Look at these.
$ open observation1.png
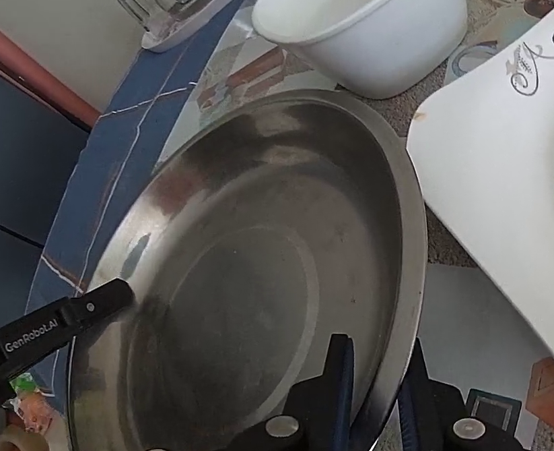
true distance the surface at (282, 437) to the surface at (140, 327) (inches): 7.8
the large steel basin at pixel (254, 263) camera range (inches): 8.1
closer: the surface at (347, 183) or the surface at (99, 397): surface at (347, 183)
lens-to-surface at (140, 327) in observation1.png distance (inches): 9.8
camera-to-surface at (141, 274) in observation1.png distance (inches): 10.5
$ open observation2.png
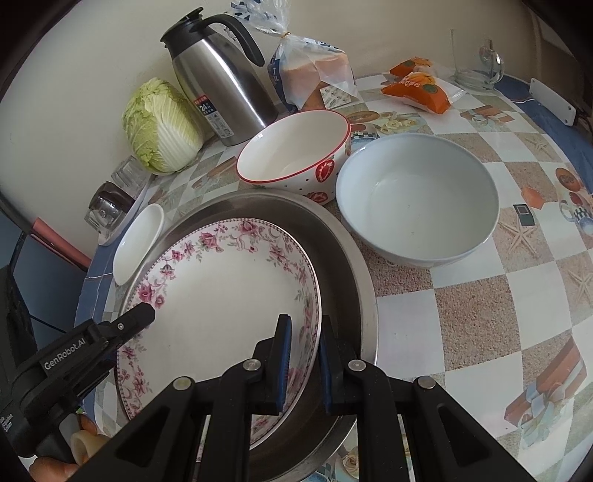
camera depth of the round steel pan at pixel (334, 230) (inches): 5.3
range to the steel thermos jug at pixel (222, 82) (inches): 10.5
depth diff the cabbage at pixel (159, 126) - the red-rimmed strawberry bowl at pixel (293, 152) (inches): 2.1
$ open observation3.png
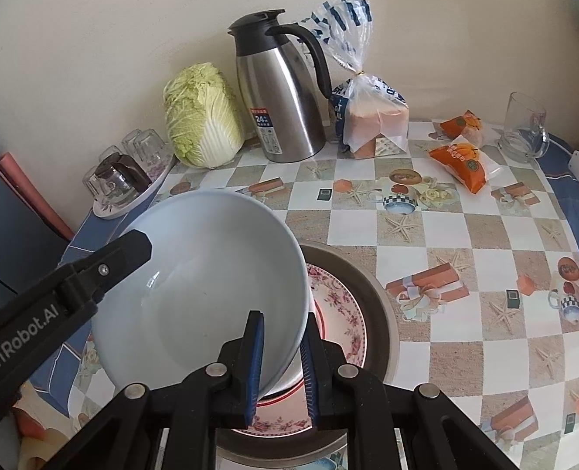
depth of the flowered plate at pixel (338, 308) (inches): 10.2
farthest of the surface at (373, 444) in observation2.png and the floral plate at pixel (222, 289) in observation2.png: floral plate at pixel (222, 289) in observation2.png
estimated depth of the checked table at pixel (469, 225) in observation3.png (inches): 12.4
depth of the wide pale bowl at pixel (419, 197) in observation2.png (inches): 6.3
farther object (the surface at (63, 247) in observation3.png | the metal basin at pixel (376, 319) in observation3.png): surface at (63, 247) in observation3.png
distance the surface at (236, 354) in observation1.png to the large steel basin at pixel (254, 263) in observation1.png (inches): 1.8
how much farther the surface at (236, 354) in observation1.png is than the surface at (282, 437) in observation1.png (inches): 4.4
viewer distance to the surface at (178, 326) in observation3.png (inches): 5.4
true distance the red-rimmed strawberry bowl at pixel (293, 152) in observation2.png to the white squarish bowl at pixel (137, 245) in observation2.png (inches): 10.1
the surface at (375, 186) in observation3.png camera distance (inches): 15.7
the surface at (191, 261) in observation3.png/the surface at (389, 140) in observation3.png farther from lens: surface at (389, 140) in observation3.png
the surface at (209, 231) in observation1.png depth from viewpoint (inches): 9.6
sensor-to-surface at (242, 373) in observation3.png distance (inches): 2.8
